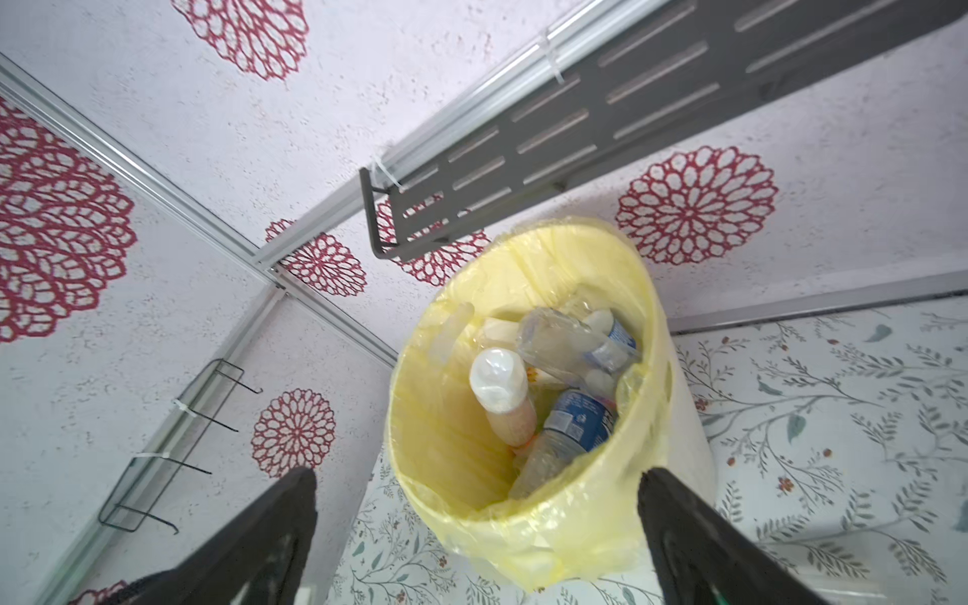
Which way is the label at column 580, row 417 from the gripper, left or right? right
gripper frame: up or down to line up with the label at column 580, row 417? down
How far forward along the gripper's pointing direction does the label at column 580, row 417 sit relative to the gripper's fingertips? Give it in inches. 7.1 in
